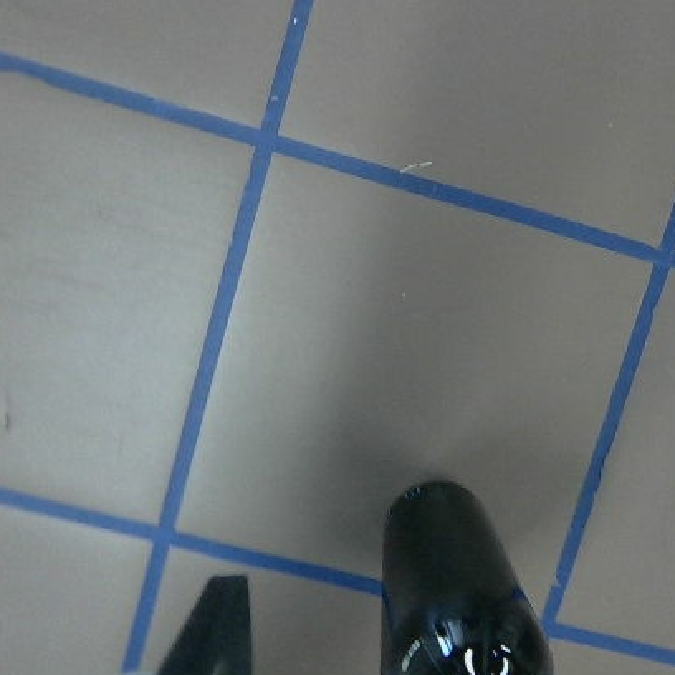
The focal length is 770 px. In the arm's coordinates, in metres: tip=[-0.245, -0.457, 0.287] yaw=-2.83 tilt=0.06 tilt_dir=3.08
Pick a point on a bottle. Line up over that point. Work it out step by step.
Bottle: pixel (465, 651)
Where the gripper would land: (405, 353)
Offset right in the image ≈ 0.015 m
Offset up in the image ≈ -0.092 m
Image right, in the arm's axes = (cos(yaw), sin(yaw)) = (cos(-2.83), sin(-2.83)) = (-0.952, -0.307)
Image up, in the arm's axes = (-sin(yaw), cos(yaw)) = (0.307, -0.952)
Move = offset right × image right + offset up × image up = 0.015 × (-0.952, -0.307) + (-0.092) × (0.307, -0.952) = (-0.043, 0.083) m
Target = tip + move = (-0.245, -0.457) + (-0.043, 0.083) = (-0.288, -0.374) m
Length of the move = √((-0.043)² + 0.083²) = 0.093 m
Already lined up (within 0.02 m)? 0.093 ≥ 0.02, so no
